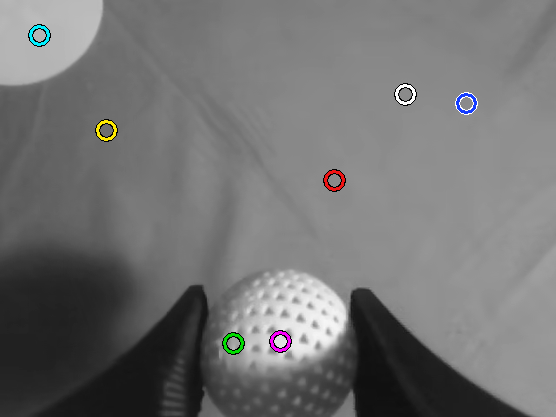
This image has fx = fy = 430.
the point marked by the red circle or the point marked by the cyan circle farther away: The point marked by the cyan circle
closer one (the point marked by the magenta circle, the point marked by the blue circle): The point marked by the magenta circle
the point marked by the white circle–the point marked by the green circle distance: 24.7 centimetres
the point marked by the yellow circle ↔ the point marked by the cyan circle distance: 10.3 centimetres
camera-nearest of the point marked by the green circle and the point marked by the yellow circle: The point marked by the green circle
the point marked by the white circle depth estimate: 29.6 centimetres
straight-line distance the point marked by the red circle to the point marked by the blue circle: 10.5 centimetres
